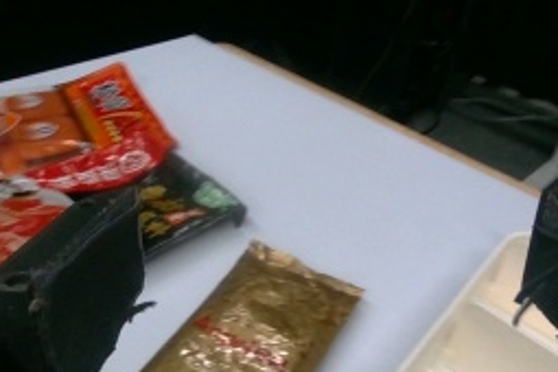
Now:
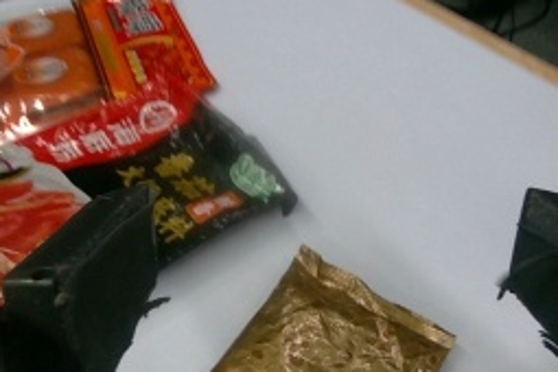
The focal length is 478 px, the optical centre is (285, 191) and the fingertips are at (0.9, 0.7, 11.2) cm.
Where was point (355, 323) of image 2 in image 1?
[294, 282]
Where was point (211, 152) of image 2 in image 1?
[179, 183]
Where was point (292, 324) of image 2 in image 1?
[248, 283]
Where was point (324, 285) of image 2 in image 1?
[269, 264]
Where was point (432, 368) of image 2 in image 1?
[349, 306]
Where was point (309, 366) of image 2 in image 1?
[263, 306]
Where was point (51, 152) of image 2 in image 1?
[51, 182]
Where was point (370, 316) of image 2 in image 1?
[304, 279]
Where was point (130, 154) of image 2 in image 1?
[115, 185]
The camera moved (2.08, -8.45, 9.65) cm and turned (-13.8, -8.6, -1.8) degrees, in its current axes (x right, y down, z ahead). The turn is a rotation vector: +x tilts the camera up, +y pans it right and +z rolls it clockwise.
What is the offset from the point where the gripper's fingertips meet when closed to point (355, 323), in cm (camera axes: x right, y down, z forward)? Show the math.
Same point in image 1: (294, 282)
Lens distortion: small
Without the rotation = (294, 282) rotated by (13.8, 8.6, 1.8) degrees = (365, 167)
Disparity in y = 167 - 323 = -156 px
Pixels from centre = 167 - 191 = -24 px
Depth = (focal length × move down - pixels from centre × move ahead) / disparity = (478 × (-8.45) - (-24) × 9.65) / (-156) = (-4039.1 - (-231.6)) / (-156) = -3807.5 / (-156) = 24.4 cm
Right of the camera = (x - centre x) × depth / focal length = (355 - 285) × 24.4 / 478 = 3.6 cm
Down from the camera = (y - centre y) × depth / focal length = (323 - 191) × 24.4 / 478 = 6.7 cm
From the fingertips = (right, down, depth) - fingertips = (3.6, 6.7, 24.4) - (0.9, 0.7, 11.2) = (2.7, 6.0, 13.2) cm
Between the fingers? no
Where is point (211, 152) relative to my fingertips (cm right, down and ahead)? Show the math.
Same point in image 1: (179, 183)
Lens distortion: small
Without the rotation = (179, 183) rotated by (13.8, 8.6, 1.8) degrees = (253, 64)
Disparity in y = 64 - 152 = -88 px
Pixels from centre = 64 - 191 = -127 px
Depth = (focal length × move down - pixels from centre × move ahead) / disparity = (478 × (-8.45) - (-127) × 9.65) / (-88) = (-4039.1 - (-1225.55)) / (-88) = -2813.55 / (-88) = 32.0 cm
Right of the camera = (x - centre x) × depth / focal length = (211 - 285) × 32.0 / 478 = -5.0 cm
Down from the camera = (y - centre y) × depth / focal length = (152 - 191) × 32.0 / 478 = -2.6 cm
From the fingertips = (right, down, depth) - fingertips = (-5.0, -2.6, 32.0) - (0.9, 0.7, 11.2) = (-5.9, -3.3, 20.8) cm
Between the fingers? no
